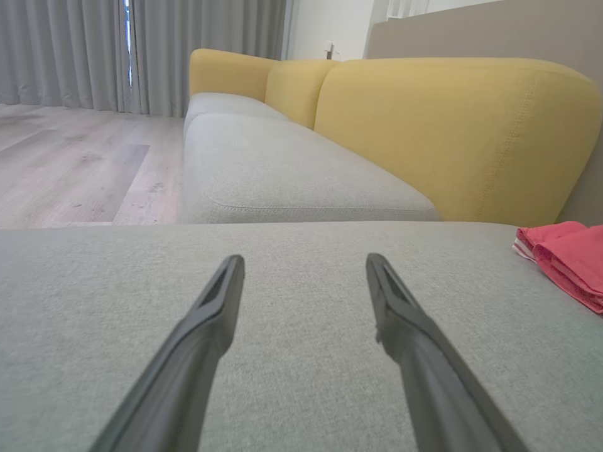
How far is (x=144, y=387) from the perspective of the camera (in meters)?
0.059

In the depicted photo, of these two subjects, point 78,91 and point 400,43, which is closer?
point 400,43

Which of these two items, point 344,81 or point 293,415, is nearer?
point 293,415

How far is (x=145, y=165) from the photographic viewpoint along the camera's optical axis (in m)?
1.693

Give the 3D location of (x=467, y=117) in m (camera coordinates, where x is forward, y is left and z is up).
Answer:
(0.706, -0.381, 0.250)

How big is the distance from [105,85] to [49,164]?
1922 mm

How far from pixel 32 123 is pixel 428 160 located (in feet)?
8.951

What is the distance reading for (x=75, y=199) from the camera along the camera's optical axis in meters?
1.208

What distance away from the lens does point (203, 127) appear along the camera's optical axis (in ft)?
3.604

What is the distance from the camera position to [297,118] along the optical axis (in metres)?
1.764

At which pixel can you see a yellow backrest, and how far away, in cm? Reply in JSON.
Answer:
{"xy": [455, 126], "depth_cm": 73.4}

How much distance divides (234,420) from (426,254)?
281mm

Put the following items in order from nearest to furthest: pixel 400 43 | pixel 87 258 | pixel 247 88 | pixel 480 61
pixel 87 258 < pixel 480 61 < pixel 400 43 < pixel 247 88

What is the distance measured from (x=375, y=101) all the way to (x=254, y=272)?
0.965 m

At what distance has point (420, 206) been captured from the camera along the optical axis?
685mm

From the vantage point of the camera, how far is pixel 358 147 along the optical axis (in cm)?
115.1

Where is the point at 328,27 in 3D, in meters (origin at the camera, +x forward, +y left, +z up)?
(2.167, -0.191, 1.387)

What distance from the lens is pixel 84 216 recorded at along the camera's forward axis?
3.577 ft
